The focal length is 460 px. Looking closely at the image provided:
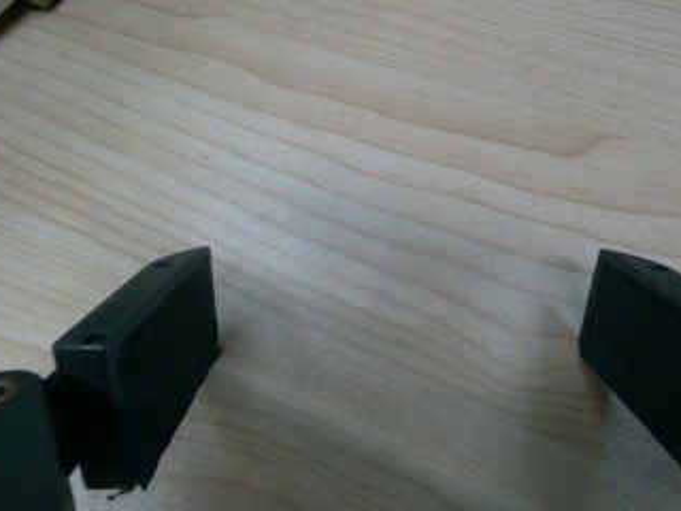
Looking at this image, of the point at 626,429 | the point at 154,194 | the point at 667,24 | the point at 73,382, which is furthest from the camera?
the point at 667,24

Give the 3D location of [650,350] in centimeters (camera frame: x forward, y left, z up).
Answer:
(7.1, -4.9, -1.5)

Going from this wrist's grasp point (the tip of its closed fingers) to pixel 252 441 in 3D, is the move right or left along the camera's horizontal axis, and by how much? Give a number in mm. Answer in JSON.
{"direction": "left", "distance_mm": 29}

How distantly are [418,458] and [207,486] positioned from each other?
1.61 inches

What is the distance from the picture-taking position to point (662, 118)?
129mm

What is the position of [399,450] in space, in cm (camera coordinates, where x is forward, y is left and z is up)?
(9.1, -1.2, -3.8)

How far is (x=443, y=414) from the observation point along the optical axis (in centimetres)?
9.3

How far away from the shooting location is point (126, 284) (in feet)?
0.24

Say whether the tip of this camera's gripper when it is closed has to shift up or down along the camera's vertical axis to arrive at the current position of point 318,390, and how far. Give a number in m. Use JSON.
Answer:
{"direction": "down", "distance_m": 0.022}

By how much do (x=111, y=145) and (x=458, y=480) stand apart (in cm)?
12.1

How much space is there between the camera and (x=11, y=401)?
0.05 meters

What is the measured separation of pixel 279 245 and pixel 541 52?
10.3 cm

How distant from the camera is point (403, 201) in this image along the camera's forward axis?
0.387 ft

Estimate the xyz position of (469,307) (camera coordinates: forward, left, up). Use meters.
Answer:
(0.104, -0.029, -0.012)

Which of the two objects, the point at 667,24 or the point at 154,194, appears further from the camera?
the point at 667,24

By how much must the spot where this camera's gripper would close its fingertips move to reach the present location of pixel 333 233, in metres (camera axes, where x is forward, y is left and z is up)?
(0.002, 0.014, 0.012)

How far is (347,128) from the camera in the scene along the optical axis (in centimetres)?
13.0

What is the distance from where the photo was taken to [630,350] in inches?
2.97

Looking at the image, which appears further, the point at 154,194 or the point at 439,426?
the point at 154,194

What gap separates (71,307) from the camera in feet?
0.35

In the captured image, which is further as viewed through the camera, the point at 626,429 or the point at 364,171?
the point at 364,171

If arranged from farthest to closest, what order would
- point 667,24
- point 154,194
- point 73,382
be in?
1. point 667,24
2. point 154,194
3. point 73,382

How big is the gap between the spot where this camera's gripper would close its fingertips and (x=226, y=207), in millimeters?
45

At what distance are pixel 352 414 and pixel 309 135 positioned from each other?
0.247 ft

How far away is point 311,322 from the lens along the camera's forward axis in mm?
104

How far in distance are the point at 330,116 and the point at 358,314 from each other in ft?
0.20

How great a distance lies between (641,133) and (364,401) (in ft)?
0.35
